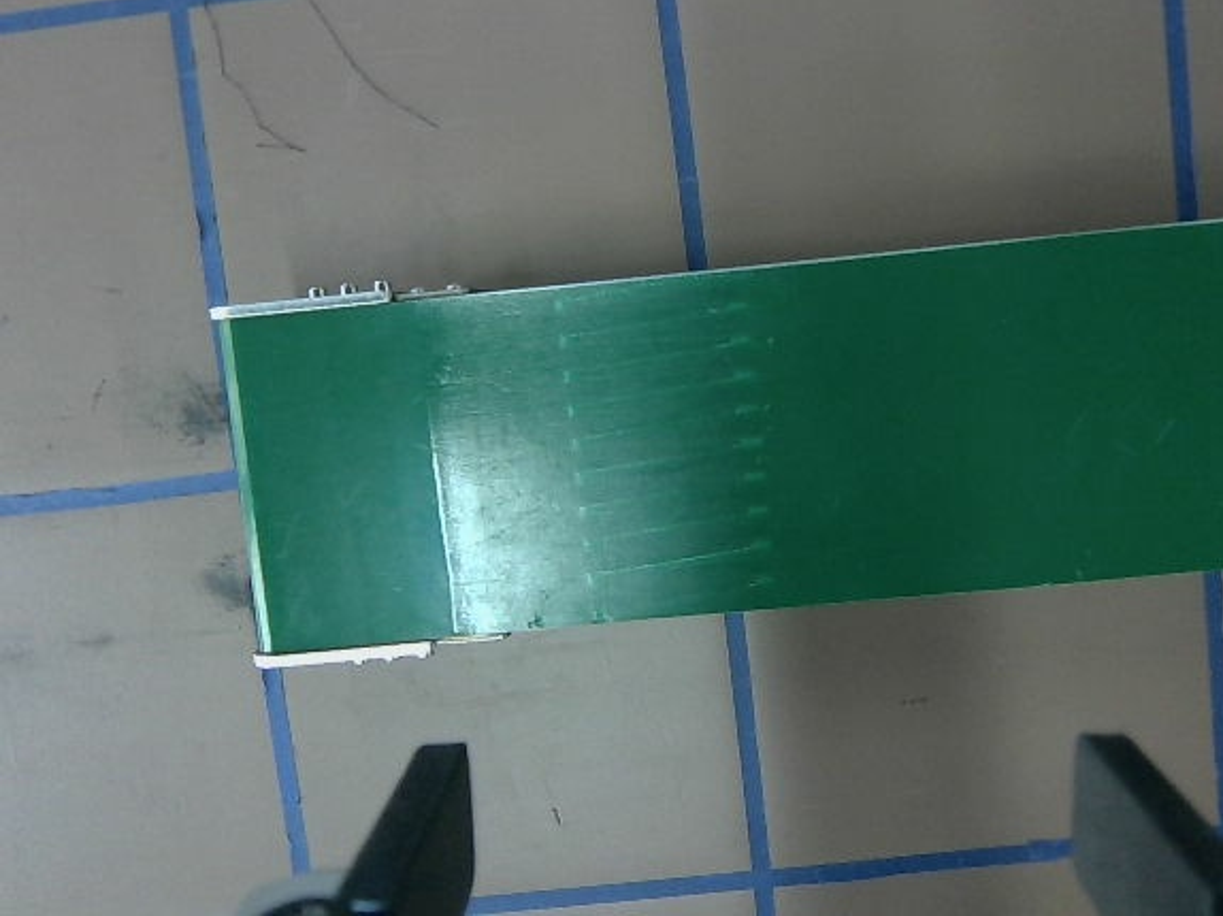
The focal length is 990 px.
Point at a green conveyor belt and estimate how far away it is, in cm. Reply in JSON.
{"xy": [1123, 403], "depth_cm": 42.9}
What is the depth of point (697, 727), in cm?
51.0
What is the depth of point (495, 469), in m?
0.437
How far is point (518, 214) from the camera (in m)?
0.493
